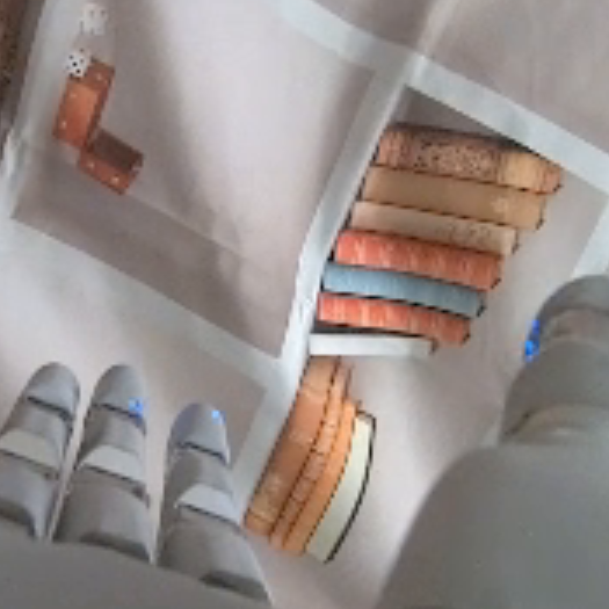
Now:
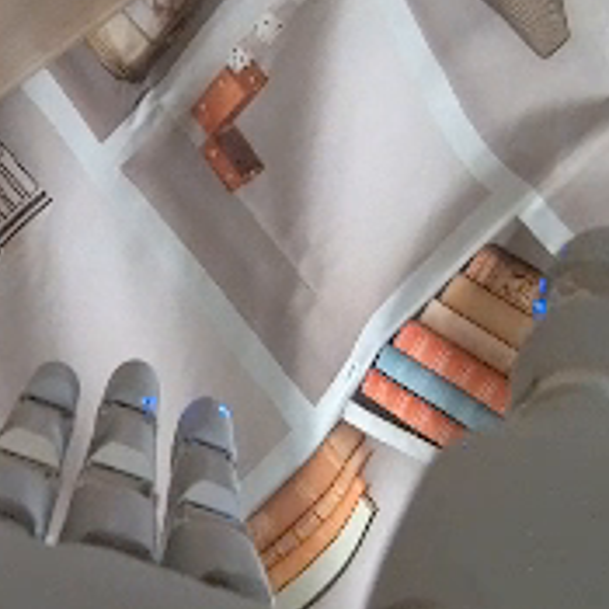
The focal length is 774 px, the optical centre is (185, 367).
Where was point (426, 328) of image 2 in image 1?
[360, 231]
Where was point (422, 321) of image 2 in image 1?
[353, 227]
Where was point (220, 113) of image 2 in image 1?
[82, 122]
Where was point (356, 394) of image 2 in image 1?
[315, 326]
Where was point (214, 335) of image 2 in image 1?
[161, 332]
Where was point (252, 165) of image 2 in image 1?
[131, 159]
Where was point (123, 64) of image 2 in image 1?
out of view
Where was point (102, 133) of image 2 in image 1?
out of view
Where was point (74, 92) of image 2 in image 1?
out of view
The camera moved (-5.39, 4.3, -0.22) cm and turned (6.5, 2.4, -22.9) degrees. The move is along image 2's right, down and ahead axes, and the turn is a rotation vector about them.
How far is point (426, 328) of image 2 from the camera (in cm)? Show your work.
Match in image 1: (360, 231)
Lens distortion: small, but non-square pixels can throw off triangulation
Estimated depth ≈ 49.8 cm
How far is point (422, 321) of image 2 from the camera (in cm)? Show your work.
Match in image 1: (353, 227)
Lens distortion: small, but non-square pixels can throw off triangulation
Estimated depth ≈ 49.7 cm
